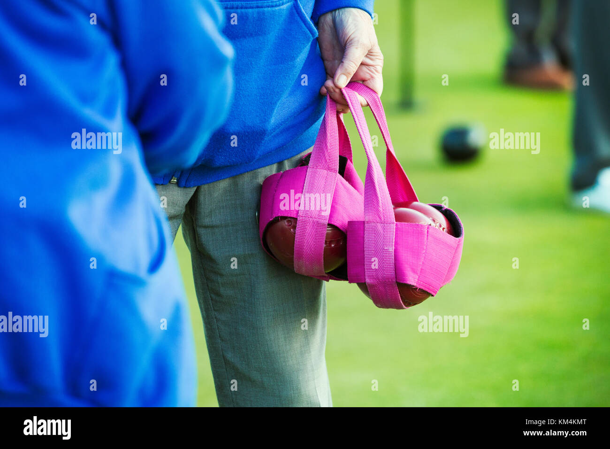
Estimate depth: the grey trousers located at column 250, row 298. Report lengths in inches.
56.6 inches
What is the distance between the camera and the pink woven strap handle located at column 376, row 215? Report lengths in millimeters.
1359 millimeters
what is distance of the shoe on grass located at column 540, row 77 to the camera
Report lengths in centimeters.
464.5 centimeters
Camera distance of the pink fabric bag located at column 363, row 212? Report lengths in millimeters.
1389 millimeters
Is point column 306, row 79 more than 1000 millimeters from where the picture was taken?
Yes
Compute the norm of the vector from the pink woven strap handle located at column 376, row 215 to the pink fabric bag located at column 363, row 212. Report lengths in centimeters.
3.4 centimeters
